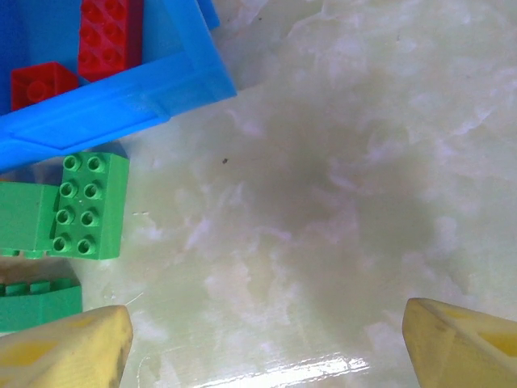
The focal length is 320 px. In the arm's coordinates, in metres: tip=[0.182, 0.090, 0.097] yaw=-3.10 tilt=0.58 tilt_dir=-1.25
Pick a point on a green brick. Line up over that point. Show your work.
Green brick: at (85, 206)
Going straight down, the gripper lands at: (294, 277)
Gap right in the image ≈ -0.119 m
Gap up in the image ≈ 0.043 m
Image right, in the arm's axes = (cos(yaw), sin(yaw)) = (cos(-3.10), sin(-3.10)) = (-0.999, -0.042)
Image up, in the arm's axes = (-sin(yaw), cos(yaw)) = (0.042, -0.999)
Move = gap right × image right + gap up × image up = -0.119 × (-0.999, -0.042) + 0.043 × (0.042, -0.999) = (0.121, -0.038) m
Target = tip + move = (0.182, 0.090) + (0.121, -0.038) = (0.303, 0.052) m
Length of the move = √(0.121² + (-0.038)²) = 0.127 m
Lined up before the move (within 0.02 m)? 0.127 ≥ 0.02, so no
